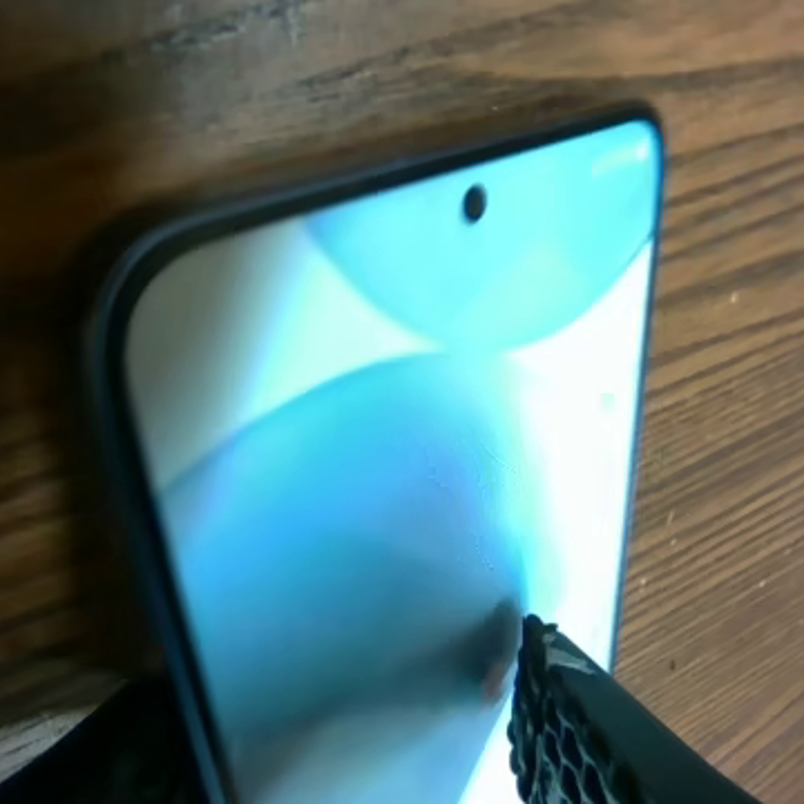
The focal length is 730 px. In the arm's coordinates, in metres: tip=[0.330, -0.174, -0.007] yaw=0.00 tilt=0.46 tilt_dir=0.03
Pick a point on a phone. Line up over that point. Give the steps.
Phone: at (369, 331)
Where the gripper would land: (372, 659)
Offset right in the image ≈ 0.001 m
Offset up in the image ≈ 0.044 m
Image right, in the arm's axes = (cos(yaw), sin(yaw)) = (cos(0.00), sin(0.00)) = (1.000, 0.000)
Image up, in the arm's axes = (-sin(yaw), cos(yaw)) = (0.000, 1.000)
Move = offset right * image right + offset up * image up = 0.001 * (1.000, 0.000) + 0.044 * (0.000, 1.000) = (0.001, 0.044) m
Goal = tip + move = (0.330, -0.174) + (0.001, 0.044) = (0.331, -0.130) m
Length of the move = sqrt(0.001^2 + 0.044^2) = 0.044 m
Already lined up (within 0.02 m)? 0.044 >= 0.02, so no
